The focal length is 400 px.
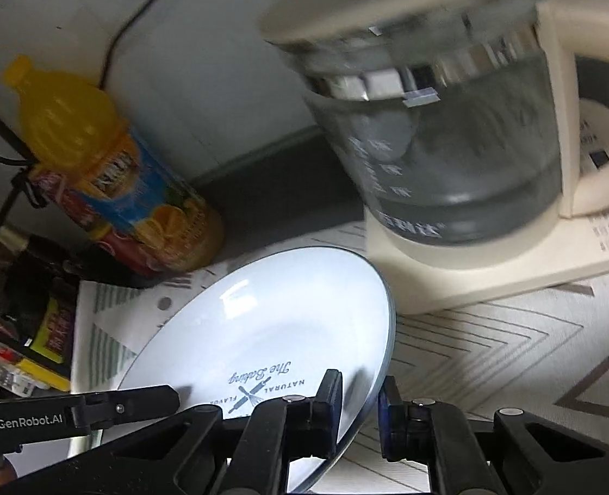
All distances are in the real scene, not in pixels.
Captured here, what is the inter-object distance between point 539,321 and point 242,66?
1.030 feet

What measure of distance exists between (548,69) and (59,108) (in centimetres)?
33.6

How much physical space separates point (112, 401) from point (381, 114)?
0.617ft

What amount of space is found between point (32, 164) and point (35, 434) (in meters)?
0.33

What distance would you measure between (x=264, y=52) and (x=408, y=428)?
32.5 centimetres

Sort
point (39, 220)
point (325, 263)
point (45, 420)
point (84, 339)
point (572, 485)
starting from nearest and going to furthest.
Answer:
point (572, 485), point (45, 420), point (325, 263), point (84, 339), point (39, 220)

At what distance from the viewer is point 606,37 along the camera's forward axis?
4.41 inches

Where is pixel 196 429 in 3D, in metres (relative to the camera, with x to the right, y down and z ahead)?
(-0.025, 0.039, 0.081)

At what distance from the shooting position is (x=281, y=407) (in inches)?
3.57

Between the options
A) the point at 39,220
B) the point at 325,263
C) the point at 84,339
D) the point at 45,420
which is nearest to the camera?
the point at 45,420

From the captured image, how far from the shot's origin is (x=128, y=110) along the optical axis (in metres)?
0.37

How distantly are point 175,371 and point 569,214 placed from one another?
251 millimetres

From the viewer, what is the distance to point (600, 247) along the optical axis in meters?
0.20

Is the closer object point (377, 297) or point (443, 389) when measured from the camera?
point (377, 297)

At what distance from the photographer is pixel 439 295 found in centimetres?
24.4

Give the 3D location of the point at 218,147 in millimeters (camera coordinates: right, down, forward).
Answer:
(-92, -105, 410)

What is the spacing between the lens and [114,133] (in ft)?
1.04

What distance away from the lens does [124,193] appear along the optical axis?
1.101ft

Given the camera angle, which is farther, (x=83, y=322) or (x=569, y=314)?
(x=83, y=322)

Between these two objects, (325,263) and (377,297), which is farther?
(325,263)

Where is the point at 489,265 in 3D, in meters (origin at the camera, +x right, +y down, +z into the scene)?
(0.113, 0.010, 0.230)

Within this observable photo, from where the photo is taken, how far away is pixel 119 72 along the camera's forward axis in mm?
333

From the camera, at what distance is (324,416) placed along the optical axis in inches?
3.90
